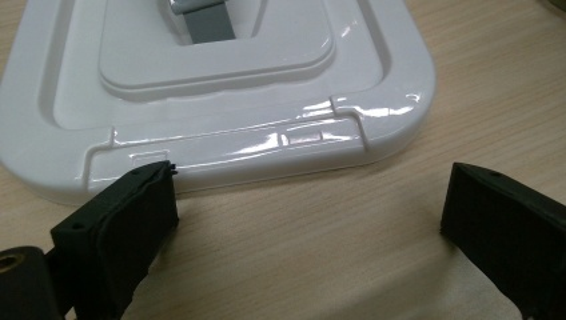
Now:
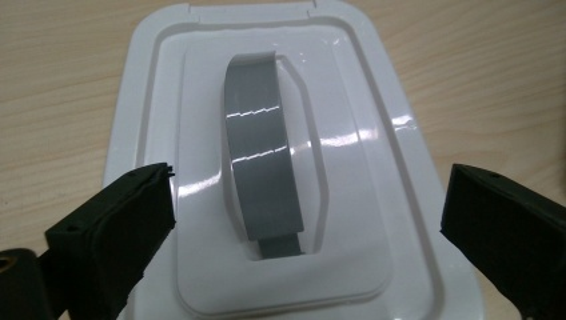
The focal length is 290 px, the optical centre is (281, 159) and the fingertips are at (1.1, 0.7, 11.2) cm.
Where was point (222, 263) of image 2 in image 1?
[149, 48]
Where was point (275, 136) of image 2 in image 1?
out of view
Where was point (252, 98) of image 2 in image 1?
out of view
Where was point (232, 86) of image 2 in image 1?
out of view
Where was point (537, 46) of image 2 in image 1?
out of view
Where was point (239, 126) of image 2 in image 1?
out of view
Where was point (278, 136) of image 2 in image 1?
out of view
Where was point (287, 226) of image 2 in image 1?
out of view
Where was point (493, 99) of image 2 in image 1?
out of view
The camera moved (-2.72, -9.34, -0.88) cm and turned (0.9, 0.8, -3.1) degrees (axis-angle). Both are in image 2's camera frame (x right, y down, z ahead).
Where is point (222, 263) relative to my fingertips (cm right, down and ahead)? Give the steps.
In image 1: (149, 48)
Lens distortion: small
With the camera's turn undone = (149, 48) rotated by (-0.9, -0.8, 3.1) degrees = (151, 45)
Shift in y = 45 − 263 = -218 px
Pixels from centre = 45 − 159 = -114 px
Depth = (focal length × move down − pixels from centre × move ahead) / shift = (290 × (-9.34) − (-114) × (-0.88)) / (-218) = (-2708.6 − 100.32) / (-218) = -2808.92 / (-218) = 12.9 cm
Right of the camera = (x − centre x) × depth / focal length = (222 − 281) × 12.9 / 290 = -2.6 cm
Down from the camera = (y − centre y) × depth / focal length = (263 − 159) × 12.9 / 290 = 4.6 cm
Offset = (right, down, depth) − fingertips = (-2.6, 4.6, 12.9) − (1.1, 0.7, 11.2) = (-3.7, 3.9, 1.7) cm
Would the fingertips close on that exact spot? no
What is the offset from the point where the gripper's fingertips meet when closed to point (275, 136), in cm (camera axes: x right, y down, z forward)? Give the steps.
In image 1: out of view, so can't triangulate
Depth by eye ≈ 11.8 cm
Right of the camera = (x − centre x) × depth / focal length = (275 − 281) × 11.8 / 290 = -0.2 cm
Down from the camera = (y − centre y) × depth / focal length = (136 − 159) × 11.8 / 290 = -0.9 cm
Offset = (right, down, depth) − fingertips = (-0.2, -0.9, 11.8) − (1.1, 0.7, 11.2) = (-1.3, -1.6, 0.6) cm
Would the fingertips close on that exact spot? maybe
